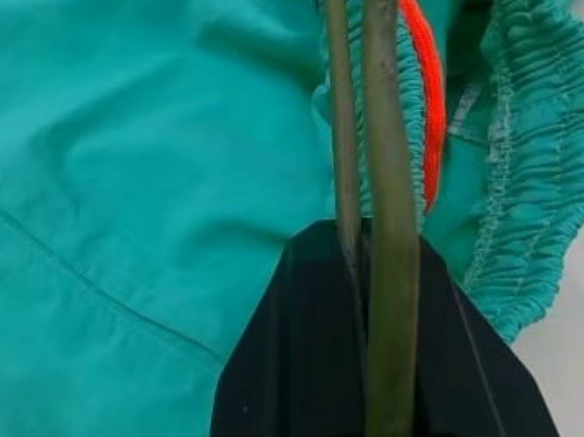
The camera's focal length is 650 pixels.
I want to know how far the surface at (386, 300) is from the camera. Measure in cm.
Approx. 6.5 cm
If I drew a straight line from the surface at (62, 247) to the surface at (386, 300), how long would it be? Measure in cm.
Approx. 12.0 cm
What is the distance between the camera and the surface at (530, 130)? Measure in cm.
Approx. 13.6 cm
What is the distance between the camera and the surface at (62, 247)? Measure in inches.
Approx. 6.5 in
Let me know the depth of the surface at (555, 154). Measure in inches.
Approx. 5.2 in
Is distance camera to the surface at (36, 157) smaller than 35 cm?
Yes
